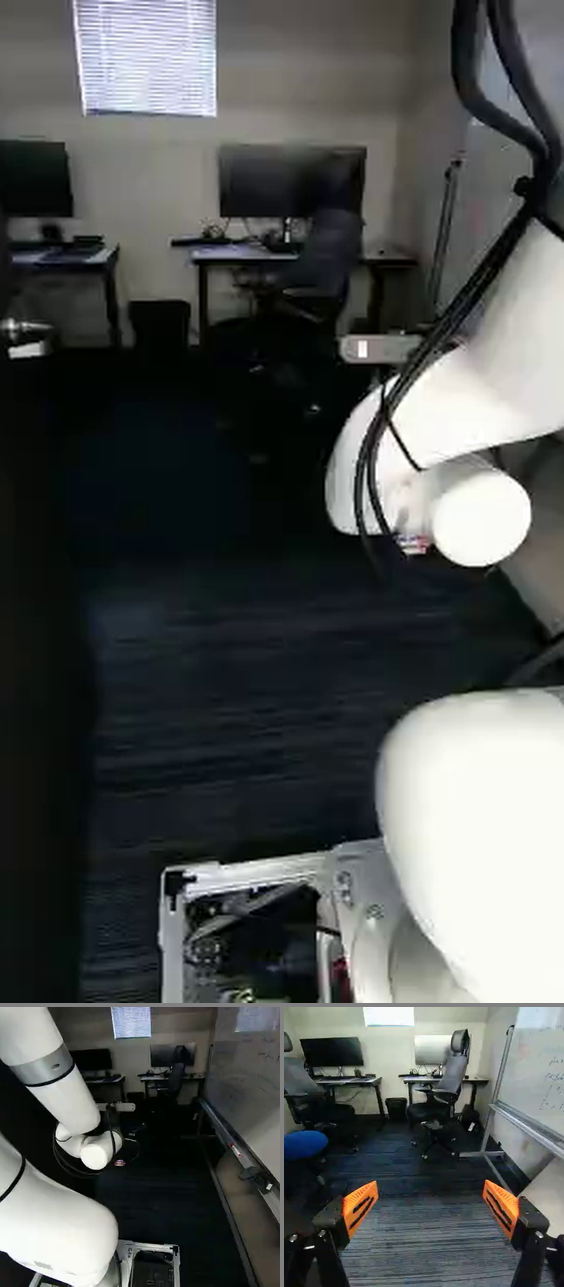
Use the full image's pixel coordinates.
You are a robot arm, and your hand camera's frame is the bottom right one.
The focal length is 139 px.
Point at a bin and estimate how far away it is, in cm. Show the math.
Pixel: (395, 1108)
Edge pixels: (396, 1097), (396, 1121)
Span in the image = 1121 - 1097 = 24 px
Actual span ≈ 42.0 cm
Distance = focal length · actual span / span in the image = 139 · 42.0 / 24 = 243.2 cm
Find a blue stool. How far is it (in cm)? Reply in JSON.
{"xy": [298, 1145], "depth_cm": 85.8}
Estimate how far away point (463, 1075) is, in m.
1.38
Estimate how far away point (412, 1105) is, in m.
1.65
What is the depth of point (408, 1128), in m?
2.38
